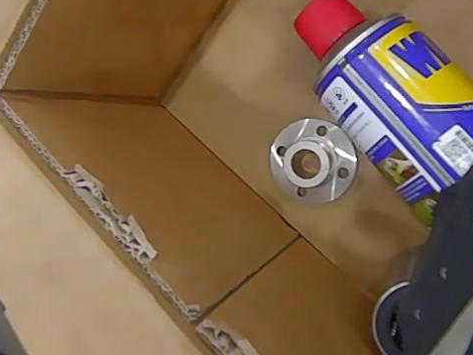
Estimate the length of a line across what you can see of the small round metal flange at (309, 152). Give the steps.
True size ≈ 5.6 cm
Opposite edges: (294, 122), (333, 200)
Size in the image = √((333 − 294)² + (200 − 122)²) = 87 px
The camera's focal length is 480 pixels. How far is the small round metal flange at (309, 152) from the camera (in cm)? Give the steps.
Distance = focal length × true size / size in the image = 480 × 5.6 / 87 = 30.9 cm
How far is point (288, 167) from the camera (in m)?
0.30
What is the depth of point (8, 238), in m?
0.22
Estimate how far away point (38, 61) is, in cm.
24.1
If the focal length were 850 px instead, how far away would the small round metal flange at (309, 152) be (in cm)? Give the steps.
Distance = focal length × true size / size in the image = 850 × 5.6 / 87 = 54.7 cm
